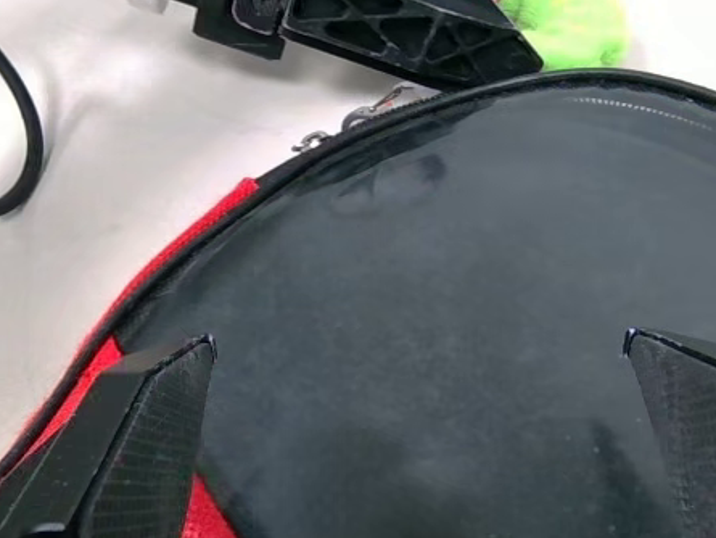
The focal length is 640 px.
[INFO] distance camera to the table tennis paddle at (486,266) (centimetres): 14.7
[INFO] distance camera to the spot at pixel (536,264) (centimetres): 14.7
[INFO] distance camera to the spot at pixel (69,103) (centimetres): 22.5
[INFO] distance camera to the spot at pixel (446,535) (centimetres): 11.2
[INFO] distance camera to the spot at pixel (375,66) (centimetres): 19.2
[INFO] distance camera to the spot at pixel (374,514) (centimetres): 11.4
